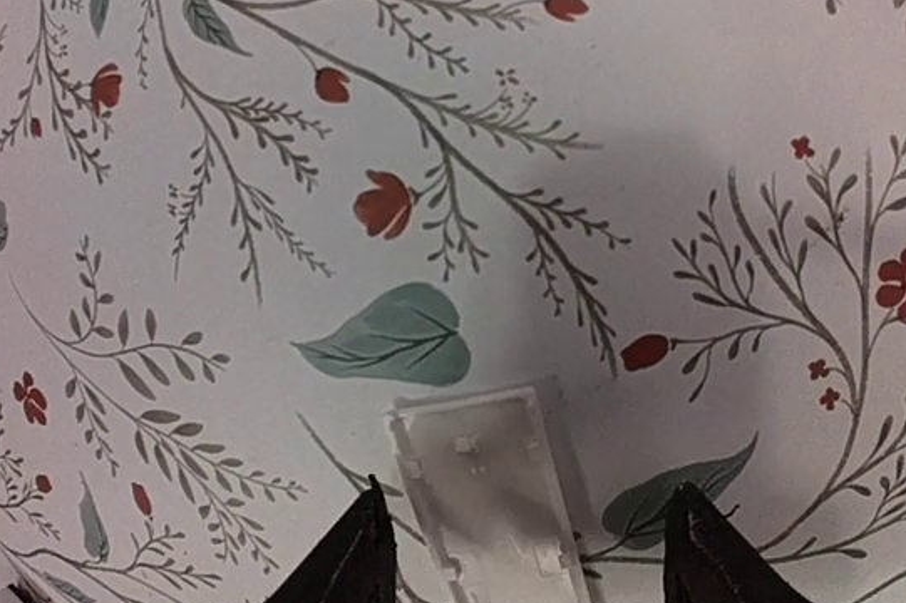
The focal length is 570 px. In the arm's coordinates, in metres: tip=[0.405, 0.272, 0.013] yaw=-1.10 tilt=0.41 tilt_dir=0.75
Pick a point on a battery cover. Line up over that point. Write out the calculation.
Battery cover: pixel (493, 491)
Spot straight below the gripper: (530, 496)
Error right in the picture ≈ -0.008 m
Error up in the picture ≈ 0.001 m
Picture right, in the arm's axes = (cos(yaw), sin(yaw)) = (cos(-1.10), sin(-1.10)) = (0.454, -0.891)
Picture up, in the arm's axes = (-sin(yaw), cos(yaw)) = (0.891, 0.454)
Move = error right × picture right + error up × picture up = -0.008 × (0.454, -0.891) + 0.001 × (0.891, 0.454) = (-0.003, 0.008) m
Goal = tip + move = (0.405, 0.272) + (-0.003, 0.008) = (0.402, 0.280) m
Distance to move = √((-0.003)² + 0.008²) = 0.009 m
Lined up before the move (within 0.02 m)? 0.009 < 0.02, so yes
